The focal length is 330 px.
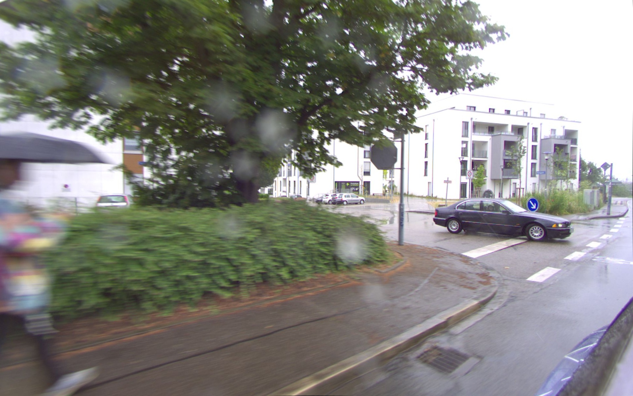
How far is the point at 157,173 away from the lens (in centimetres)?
812

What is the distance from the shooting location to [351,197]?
41.3 metres

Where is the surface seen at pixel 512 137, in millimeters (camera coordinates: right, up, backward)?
(31508, 8550, -51446)

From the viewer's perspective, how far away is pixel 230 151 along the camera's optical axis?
24.3ft

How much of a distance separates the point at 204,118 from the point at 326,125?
3285 mm

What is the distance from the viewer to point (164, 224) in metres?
3.88

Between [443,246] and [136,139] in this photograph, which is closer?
[136,139]

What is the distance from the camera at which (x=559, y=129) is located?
2257 inches

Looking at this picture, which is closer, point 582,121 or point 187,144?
point 187,144

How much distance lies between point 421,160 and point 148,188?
5307 cm

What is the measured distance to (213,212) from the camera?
865cm

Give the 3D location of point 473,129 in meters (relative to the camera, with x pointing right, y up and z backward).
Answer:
(25.27, 9.66, -51.16)

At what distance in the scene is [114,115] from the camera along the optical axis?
7.76 metres

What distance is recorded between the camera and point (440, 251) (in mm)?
8467

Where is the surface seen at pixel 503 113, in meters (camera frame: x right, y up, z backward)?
(31.04, 12.59, -53.00)

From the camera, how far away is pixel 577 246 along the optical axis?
32.2 feet

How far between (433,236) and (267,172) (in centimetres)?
2749

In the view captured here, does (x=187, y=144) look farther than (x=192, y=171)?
No

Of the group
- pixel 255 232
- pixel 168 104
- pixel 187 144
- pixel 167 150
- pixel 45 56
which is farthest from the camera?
pixel 167 150

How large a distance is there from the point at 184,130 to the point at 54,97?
11.2 feet

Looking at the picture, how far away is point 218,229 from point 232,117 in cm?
433

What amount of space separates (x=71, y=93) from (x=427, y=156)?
176ft

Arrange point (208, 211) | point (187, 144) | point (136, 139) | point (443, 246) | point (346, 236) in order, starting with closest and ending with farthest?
point (346, 236), point (187, 144), point (208, 211), point (136, 139), point (443, 246)
